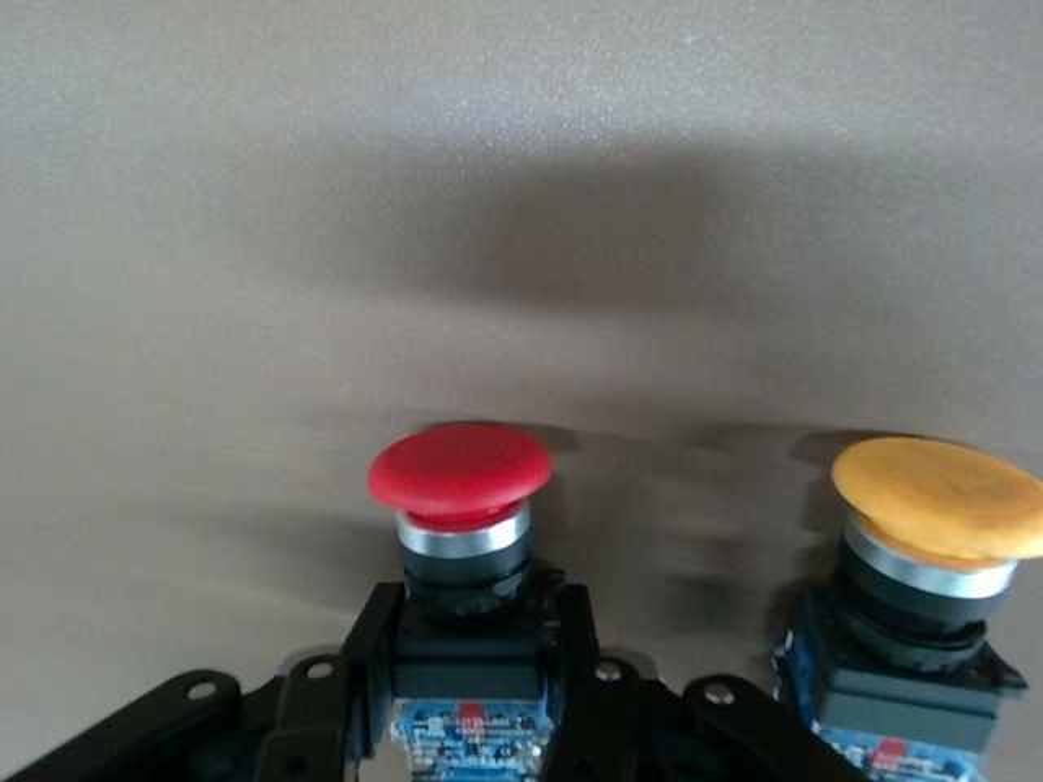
[INFO] the red-capped button at column 453, row 476 len: 3.7 centimetres
